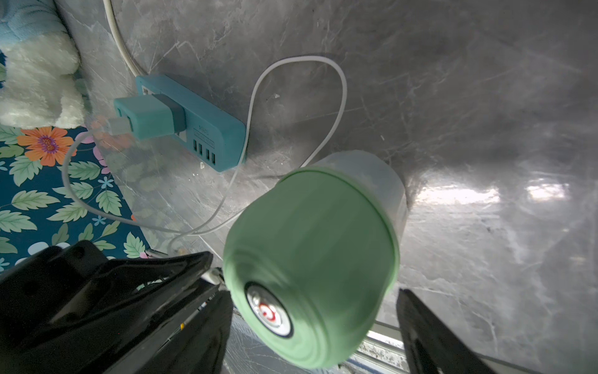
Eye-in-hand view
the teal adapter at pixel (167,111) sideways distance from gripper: Left: 144 millimeters
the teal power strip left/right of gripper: Left
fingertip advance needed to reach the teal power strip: 147 millimeters
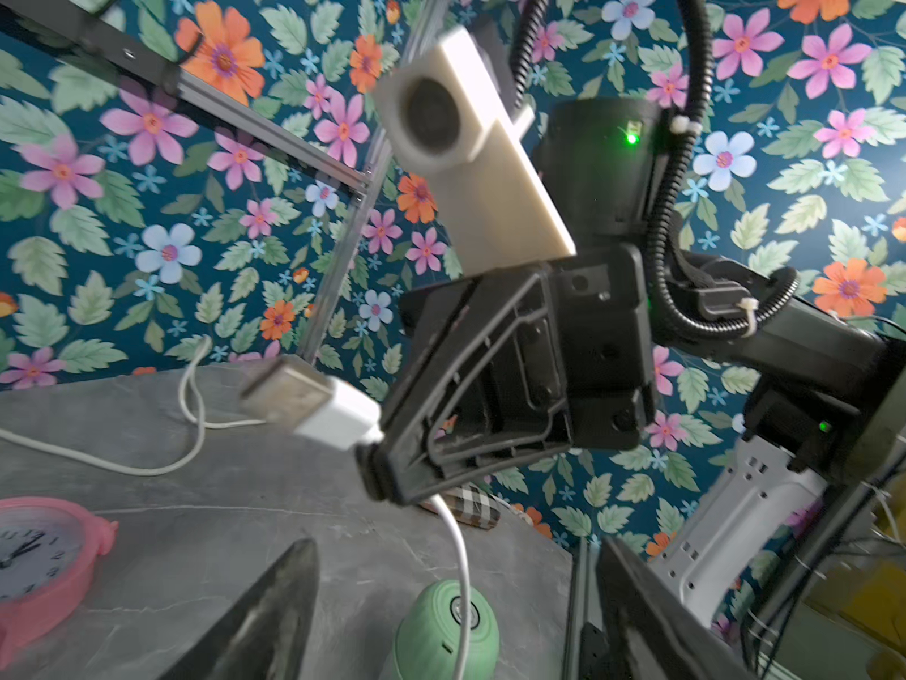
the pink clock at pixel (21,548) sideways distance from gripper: Left: 343 millimeters
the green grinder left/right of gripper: Left
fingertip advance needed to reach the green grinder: 99 millimeters
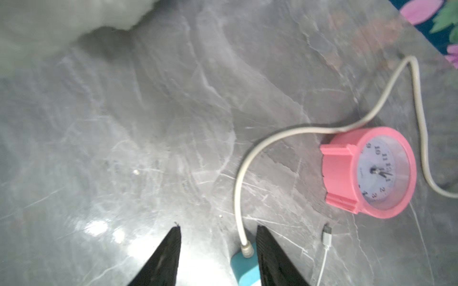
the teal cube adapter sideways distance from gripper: Right: 26 millimeters
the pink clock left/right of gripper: Right
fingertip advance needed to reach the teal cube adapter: 35 millimeters
